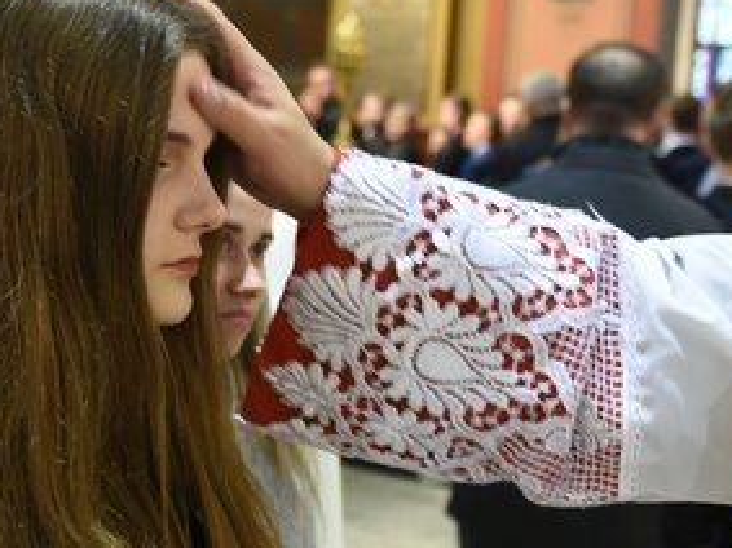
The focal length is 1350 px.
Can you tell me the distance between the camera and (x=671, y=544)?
4289 mm

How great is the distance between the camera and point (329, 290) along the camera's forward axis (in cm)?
135

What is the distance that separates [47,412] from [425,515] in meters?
5.02

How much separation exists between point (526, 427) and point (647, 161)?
2450 mm

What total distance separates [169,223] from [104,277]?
8 centimetres

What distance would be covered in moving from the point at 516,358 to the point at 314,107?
7.22 metres

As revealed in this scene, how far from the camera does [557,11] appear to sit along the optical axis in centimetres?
1223

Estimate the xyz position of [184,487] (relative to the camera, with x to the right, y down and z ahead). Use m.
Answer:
(-0.18, 0.21, 1.29)

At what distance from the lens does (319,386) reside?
4.53 feet

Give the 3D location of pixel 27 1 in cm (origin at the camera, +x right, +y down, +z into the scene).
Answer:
(-30, -24, 116)

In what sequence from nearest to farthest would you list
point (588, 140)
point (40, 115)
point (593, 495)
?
1. point (40, 115)
2. point (593, 495)
3. point (588, 140)

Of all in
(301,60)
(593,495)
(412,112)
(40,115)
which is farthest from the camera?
(301,60)

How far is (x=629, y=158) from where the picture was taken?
3.63 metres

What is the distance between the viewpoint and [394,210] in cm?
134

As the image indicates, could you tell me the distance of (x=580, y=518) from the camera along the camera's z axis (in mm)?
3316

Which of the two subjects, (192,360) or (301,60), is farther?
(301,60)

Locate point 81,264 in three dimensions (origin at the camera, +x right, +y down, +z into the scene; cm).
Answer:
(-25, -1, 116)

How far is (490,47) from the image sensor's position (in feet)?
40.2

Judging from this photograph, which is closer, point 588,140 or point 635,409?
point 635,409

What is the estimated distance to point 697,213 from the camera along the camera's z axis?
363cm

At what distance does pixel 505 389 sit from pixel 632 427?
122mm

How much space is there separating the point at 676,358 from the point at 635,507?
2189 mm

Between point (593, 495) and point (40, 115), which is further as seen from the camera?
point (593, 495)
